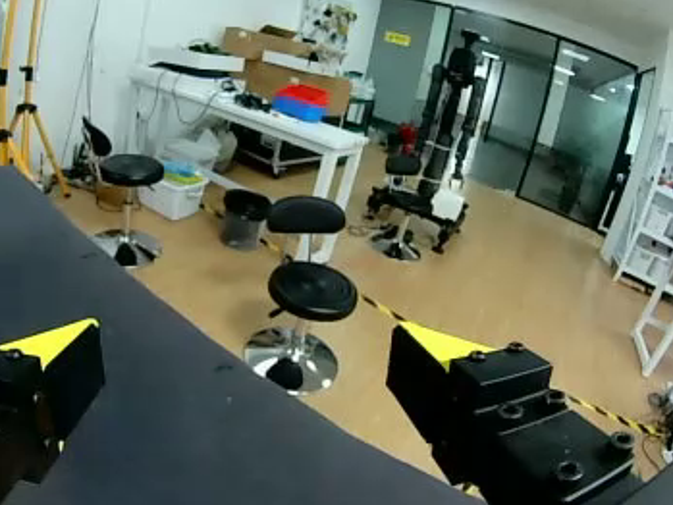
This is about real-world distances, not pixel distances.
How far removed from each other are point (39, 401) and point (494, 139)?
5390 mm

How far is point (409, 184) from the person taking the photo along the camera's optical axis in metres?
3.222

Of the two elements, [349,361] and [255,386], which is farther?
[349,361]

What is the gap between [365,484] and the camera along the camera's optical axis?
354 mm

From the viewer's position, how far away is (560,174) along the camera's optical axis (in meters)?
4.556

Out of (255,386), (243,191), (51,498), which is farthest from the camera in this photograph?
(243,191)

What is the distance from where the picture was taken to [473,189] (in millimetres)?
4896

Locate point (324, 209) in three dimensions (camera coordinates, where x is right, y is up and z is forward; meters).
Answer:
(-0.043, 0.161, 1.508)

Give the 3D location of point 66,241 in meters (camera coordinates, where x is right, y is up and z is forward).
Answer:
(-0.417, 0.004, 0.535)

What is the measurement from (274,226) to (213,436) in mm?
1085

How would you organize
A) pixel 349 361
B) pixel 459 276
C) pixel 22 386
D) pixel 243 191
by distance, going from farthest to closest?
pixel 459 276, pixel 243 191, pixel 349 361, pixel 22 386

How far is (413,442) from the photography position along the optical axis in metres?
1.393

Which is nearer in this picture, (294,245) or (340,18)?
(294,245)

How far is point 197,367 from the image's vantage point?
1.404ft

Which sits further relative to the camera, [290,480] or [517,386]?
[290,480]

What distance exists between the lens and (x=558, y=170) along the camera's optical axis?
4550mm

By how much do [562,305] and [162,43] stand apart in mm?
3558

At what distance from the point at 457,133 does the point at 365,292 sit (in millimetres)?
1483

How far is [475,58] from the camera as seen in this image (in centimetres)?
253.7

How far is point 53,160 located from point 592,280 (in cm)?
438.2

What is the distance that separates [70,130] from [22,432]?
112.07 inches

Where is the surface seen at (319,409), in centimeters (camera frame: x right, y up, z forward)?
(-4.2, -58.4, 143.4)

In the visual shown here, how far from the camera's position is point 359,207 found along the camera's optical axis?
3449 millimetres
